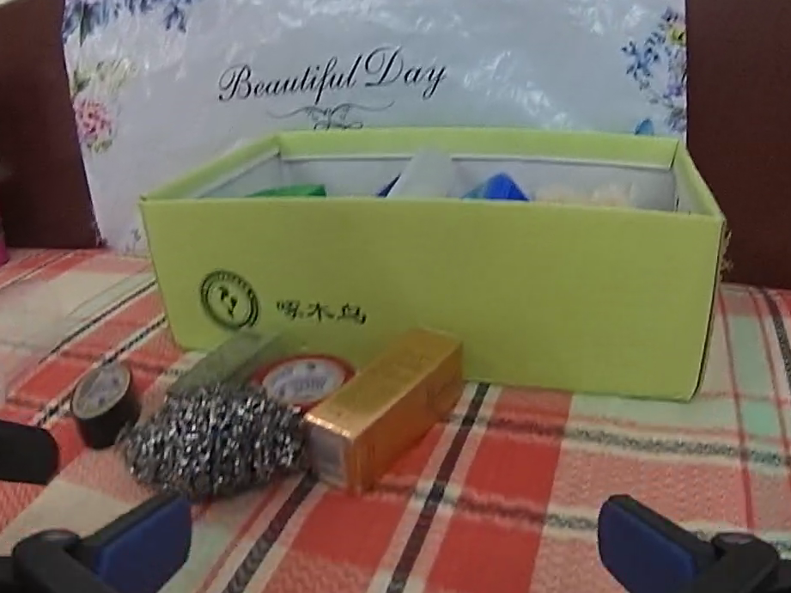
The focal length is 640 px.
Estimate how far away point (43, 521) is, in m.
0.23
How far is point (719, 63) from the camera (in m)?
0.33
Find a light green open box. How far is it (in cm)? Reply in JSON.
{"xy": [434, 293], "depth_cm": 28.0}
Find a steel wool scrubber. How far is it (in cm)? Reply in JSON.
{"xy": [215, 441], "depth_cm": 22.0}
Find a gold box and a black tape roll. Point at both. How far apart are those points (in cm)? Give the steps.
Gold box: pixel (386, 406), depth ≈ 23.7 cm
Black tape roll: pixel (105, 402), depth ≈ 27.2 cm
Gap in the image plane ≈ 13.0 cm
Depth gap = 27.2 - 23.7 = 3.5 cm
Total distance = sqrt(gap in the image plane^2 + depth gap^2) = sqrt(13.0^2 + 3.5^2) = 13.5 cm
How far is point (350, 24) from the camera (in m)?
0.39
